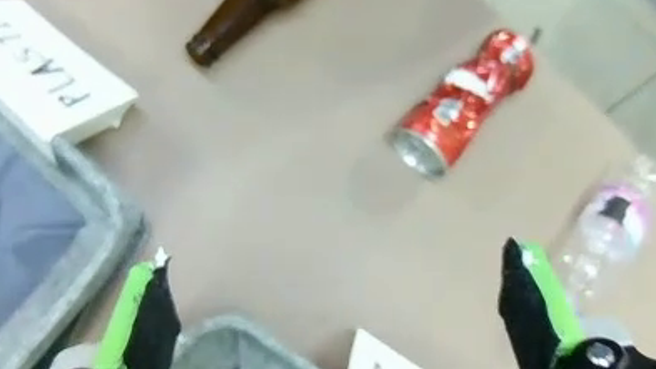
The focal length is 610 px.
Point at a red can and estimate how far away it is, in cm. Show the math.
Location: (464, 102)
Edge pixels: (406, 165), (521, 36)
Apparent size = sqrt((521 - 406)**2 + (165 - 36)**2) = 173 px
Actual size ~ 13.9 cm
Depth = focal length * actual size / apparent size = 610 * 13.9 / 173 = 49.0 cm
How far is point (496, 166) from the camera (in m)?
0.49
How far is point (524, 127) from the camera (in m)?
0.50
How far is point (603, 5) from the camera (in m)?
1.87
